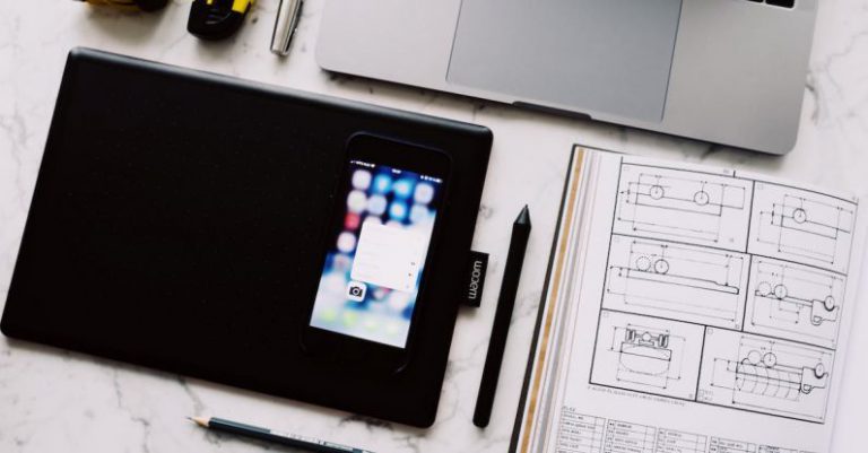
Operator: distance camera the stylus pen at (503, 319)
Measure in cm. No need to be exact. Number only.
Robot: 71
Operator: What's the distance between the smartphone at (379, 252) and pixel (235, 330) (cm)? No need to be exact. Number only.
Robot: 10
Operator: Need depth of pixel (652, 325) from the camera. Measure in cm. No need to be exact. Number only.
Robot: 70
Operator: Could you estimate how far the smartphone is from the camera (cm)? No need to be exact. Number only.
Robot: 71
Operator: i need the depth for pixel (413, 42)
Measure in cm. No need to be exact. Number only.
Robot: 72
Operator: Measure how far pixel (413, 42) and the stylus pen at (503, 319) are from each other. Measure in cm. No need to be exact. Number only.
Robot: 18
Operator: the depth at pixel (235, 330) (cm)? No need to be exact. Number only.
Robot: 71
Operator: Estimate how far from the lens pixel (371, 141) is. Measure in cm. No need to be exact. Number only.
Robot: 72
